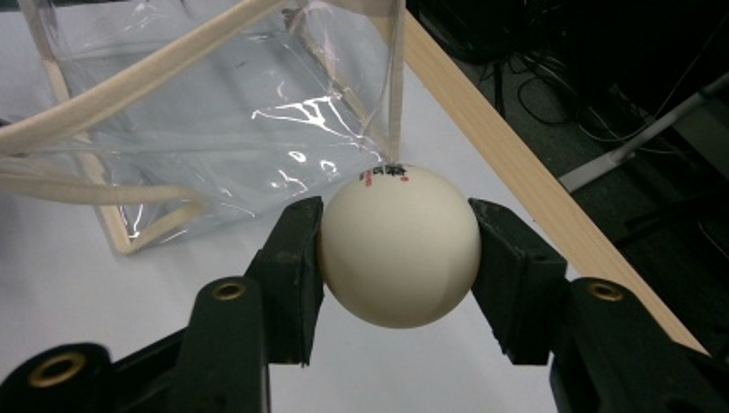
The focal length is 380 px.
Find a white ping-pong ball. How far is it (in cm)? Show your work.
Location: (398, 236)
Edge pixels: (318, 246), (480, 246)
Apparent span = 480 - 318 = 162 px
Actual span: about 3.7 cm
Depth = focal length * actual span / apparent span = 380 * 3.7 / 162 = 8.7 cm
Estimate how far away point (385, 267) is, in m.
0.079
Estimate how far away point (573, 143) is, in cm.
149.6
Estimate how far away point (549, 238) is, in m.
0.404
